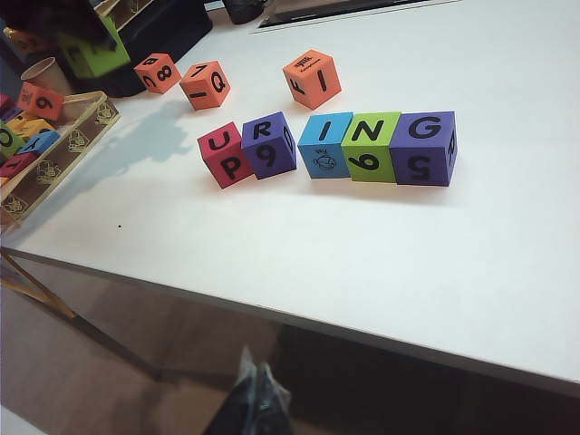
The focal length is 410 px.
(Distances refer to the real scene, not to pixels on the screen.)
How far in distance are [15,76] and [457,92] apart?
117.54 inches

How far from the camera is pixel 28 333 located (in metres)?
1.58

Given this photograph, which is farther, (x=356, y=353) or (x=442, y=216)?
(x=356, y=353)

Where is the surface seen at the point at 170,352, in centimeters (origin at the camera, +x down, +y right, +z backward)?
(42.7, -39.1, -130.1)

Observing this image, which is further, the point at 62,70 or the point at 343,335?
the point at 62,70

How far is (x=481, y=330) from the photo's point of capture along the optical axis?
0.991 feet

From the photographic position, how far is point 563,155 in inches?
14.91

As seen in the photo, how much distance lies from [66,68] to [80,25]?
47.0 cm

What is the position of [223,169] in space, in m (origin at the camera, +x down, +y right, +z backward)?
(-0.056, -0.087, -0.498)

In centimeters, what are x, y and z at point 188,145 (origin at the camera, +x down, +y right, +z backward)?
(-10.6, -16.0, -61.6)

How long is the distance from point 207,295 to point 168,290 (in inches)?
2.33

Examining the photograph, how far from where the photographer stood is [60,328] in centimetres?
153.5

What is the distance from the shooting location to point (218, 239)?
458mm

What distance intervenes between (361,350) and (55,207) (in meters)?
0.81

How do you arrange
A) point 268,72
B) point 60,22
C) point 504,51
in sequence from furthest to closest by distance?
point 268,72 → point 504,51 → point 60,22

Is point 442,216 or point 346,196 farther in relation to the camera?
point 346,196

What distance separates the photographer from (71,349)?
144.8 centimetres

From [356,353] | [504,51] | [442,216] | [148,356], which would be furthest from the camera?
[148,356]

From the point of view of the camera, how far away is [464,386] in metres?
0.96

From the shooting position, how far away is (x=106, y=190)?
2.000 feet

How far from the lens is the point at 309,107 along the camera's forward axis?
1.869ft

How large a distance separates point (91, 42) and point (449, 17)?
1.589 feet

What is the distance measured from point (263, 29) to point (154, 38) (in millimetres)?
210
